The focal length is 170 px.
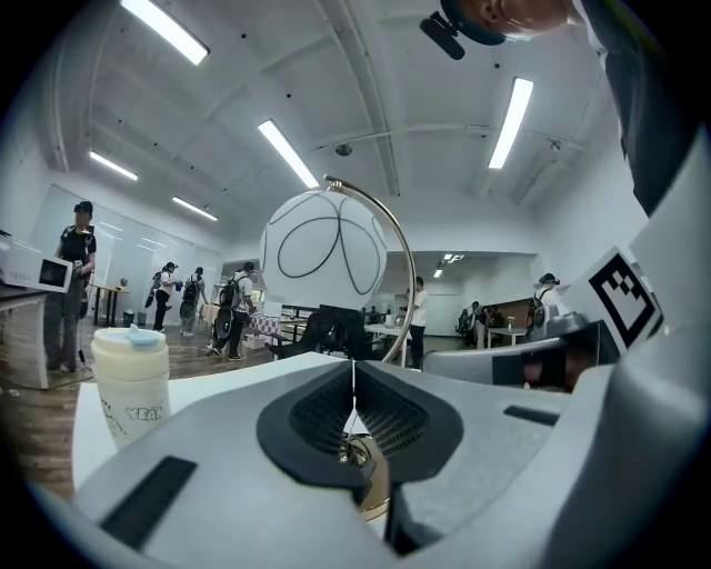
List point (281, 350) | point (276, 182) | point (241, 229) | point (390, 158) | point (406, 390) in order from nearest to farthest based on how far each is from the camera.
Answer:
point (406, 390), point (281, 350), point (390, 158), point (276, 182), point (241, 229)

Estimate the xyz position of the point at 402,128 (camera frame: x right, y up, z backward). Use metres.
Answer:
(0.667, 2.139, -1.795)

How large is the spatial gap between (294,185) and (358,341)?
3386mm

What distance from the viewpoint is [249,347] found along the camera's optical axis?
310.5 cm

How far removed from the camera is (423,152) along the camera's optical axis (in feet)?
6.989

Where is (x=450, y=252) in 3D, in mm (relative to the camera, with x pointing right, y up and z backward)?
(1696, 523, -2713)

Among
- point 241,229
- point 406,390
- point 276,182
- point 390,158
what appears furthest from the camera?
point 241,229

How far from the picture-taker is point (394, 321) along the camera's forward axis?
3.537 metres

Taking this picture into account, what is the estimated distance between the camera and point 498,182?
2201 mm

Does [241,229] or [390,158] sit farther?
[241,229]

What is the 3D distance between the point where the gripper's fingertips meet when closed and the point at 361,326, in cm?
248.3

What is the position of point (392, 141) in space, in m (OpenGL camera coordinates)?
(0.567, 2.095, -2.036)

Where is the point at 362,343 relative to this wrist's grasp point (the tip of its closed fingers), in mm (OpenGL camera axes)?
(109, -834, -2218)

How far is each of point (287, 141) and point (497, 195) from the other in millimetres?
3661

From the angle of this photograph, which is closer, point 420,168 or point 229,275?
point 420,168

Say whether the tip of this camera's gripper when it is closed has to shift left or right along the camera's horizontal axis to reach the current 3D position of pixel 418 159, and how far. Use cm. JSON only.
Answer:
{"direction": "right", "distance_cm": 102.7}

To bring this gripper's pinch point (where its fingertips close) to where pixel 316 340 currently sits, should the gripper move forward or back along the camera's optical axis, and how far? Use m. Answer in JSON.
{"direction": "forward", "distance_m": 1.602}

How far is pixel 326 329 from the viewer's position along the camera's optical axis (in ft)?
6.044

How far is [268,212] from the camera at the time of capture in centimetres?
414.7

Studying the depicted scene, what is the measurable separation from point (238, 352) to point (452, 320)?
580.0cm

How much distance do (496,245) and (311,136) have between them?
3573 millimetres

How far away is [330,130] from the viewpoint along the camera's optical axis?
6.592ft

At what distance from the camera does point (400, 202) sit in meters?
3.076

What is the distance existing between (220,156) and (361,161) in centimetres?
273.5

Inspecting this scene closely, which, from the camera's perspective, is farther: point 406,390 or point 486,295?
point 486,295

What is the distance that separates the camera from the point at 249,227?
4335mm

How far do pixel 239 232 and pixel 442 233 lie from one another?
5.407 metres
